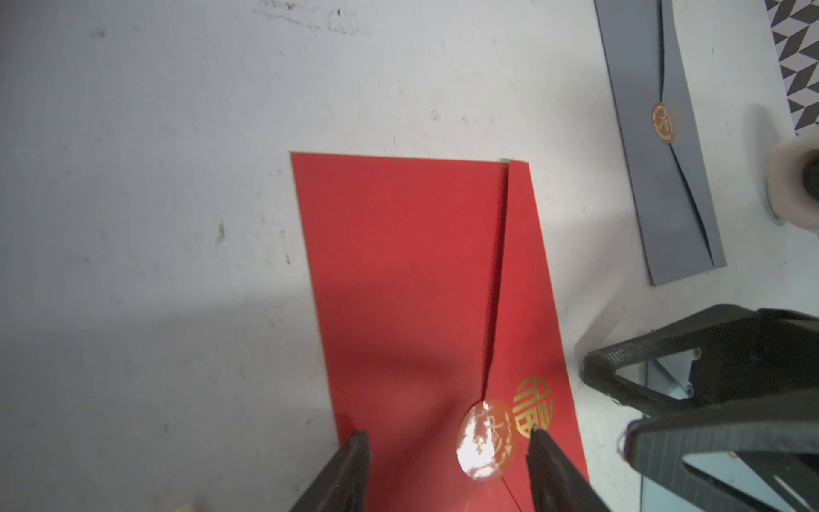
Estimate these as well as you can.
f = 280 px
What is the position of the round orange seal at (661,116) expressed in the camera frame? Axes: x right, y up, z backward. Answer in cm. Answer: (17.7, 11.6, -22.3)
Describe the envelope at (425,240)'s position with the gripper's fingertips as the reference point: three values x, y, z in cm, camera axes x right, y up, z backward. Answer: (-0.3, 6.4, -2.7)
